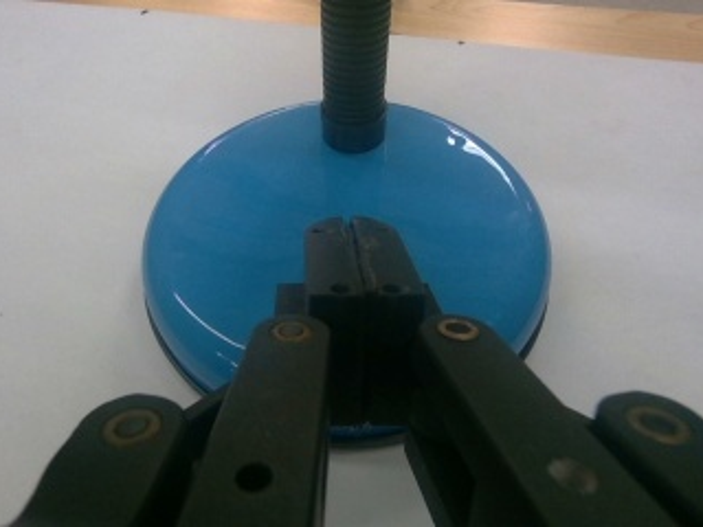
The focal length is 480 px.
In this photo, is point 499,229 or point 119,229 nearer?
point 499,229

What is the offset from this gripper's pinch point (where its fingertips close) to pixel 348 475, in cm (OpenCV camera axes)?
(0.0, 5.1, 2.1)

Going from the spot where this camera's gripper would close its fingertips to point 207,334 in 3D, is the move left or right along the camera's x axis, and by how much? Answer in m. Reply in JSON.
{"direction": "left", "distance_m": 0.041}

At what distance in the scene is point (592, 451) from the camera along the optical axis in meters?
0.05

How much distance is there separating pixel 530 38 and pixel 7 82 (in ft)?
1.06

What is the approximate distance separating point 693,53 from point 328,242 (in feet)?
1.08

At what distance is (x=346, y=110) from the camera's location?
0.17 meters

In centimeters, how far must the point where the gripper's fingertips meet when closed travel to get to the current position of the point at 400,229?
5.5

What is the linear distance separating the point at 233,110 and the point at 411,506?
0.20 m

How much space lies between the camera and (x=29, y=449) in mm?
134

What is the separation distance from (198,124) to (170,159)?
0.03 m

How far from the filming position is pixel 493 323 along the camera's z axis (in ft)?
0.47

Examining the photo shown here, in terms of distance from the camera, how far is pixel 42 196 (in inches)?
7.83

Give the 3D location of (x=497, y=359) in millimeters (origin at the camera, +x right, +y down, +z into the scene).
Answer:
(21, 14, 70)

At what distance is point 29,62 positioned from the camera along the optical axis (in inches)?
10.50

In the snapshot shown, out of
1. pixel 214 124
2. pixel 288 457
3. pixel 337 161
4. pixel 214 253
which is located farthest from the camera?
pixel 214 124

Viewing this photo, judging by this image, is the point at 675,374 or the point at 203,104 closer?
the point at 675,374

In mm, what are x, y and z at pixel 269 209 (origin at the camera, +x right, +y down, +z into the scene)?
(-29, -19, 165)

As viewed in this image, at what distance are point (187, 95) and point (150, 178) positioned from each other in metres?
0.07

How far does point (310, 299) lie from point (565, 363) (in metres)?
0.11

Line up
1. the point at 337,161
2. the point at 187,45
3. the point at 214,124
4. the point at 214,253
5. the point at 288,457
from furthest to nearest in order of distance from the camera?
the point at 187,45 → the point at 214,124 → the point at 337,161 → the point at 214,253 → the point at 288,457

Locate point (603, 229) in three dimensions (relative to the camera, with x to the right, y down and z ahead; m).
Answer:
(0.098, -0.013, 0.196)

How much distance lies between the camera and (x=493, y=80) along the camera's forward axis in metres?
0.26

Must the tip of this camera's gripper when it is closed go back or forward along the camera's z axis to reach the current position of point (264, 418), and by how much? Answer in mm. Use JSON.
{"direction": "back", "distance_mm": 56}

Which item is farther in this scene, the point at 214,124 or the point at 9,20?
the point at 9,20

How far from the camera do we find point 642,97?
253mm

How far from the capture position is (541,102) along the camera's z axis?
0.816 ft
